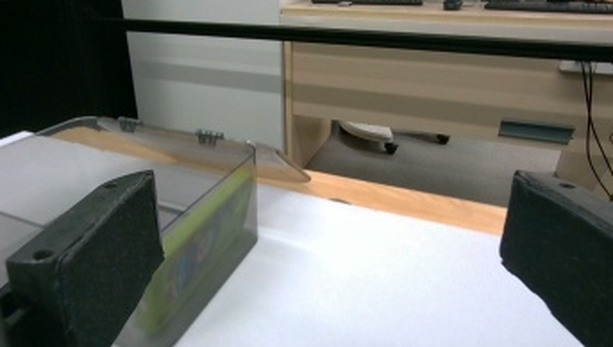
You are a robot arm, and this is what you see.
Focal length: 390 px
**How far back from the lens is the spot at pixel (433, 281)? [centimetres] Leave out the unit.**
34.4

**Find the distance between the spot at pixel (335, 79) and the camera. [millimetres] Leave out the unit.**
1477

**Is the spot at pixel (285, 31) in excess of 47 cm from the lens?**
yes

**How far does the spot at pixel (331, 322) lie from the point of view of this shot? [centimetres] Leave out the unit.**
30.4

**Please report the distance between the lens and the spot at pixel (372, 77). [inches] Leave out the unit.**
55.7

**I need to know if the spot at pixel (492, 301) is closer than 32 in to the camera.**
yes

